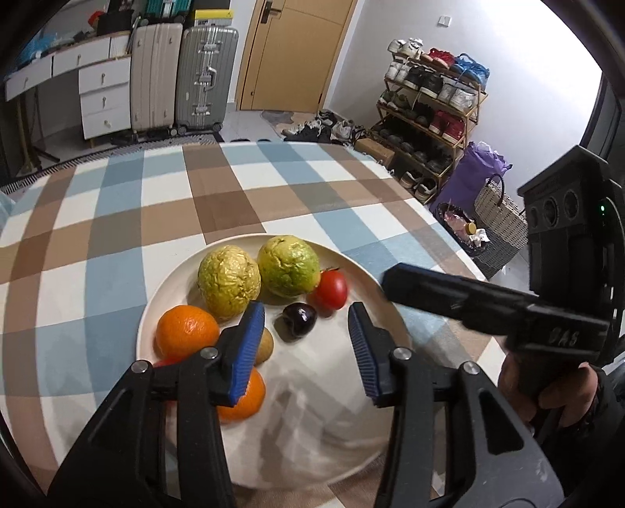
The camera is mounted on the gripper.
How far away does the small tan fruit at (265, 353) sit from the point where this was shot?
157 mm

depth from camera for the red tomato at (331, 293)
205 mm

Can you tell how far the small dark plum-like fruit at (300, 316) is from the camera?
183 mm

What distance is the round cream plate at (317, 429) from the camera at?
135 mm

